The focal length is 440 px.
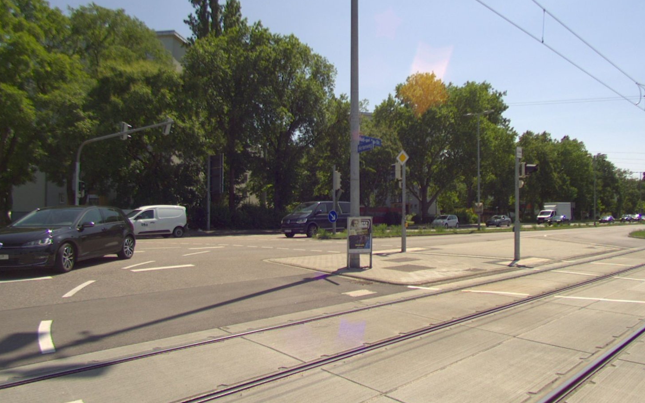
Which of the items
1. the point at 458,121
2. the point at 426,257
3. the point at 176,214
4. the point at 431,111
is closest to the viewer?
the point at 426,257

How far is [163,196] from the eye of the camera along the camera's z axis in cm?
3179

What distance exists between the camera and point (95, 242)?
1085 centimetres

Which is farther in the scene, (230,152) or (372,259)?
(230,152)

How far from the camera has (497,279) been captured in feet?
32.7

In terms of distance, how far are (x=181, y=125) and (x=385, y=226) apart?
3248cm

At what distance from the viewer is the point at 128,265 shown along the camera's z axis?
11102mm

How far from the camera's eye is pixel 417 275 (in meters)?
10.1

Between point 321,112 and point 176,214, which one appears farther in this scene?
point 321,112

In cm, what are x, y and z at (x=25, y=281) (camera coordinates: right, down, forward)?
(-570, 150, 870)

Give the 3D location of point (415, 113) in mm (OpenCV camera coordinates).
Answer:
(11667, -10657, 54936)

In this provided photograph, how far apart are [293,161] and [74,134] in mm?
18281

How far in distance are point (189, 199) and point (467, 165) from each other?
36.7m

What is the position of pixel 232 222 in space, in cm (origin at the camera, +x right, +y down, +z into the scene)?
(-711, 159, 3559)

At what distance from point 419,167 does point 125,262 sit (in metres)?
51.9

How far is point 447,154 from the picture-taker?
60205mm

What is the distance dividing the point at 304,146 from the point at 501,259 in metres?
28.2

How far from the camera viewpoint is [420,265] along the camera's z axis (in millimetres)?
11936

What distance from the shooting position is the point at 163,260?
12.1 m

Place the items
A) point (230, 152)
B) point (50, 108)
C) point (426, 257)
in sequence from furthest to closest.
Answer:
point (230, 152)
point (50, 108)
point (426, 257)

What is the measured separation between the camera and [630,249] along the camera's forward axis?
18406mm

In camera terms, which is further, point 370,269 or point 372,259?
point 372,259

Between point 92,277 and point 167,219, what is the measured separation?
15652 millimetres
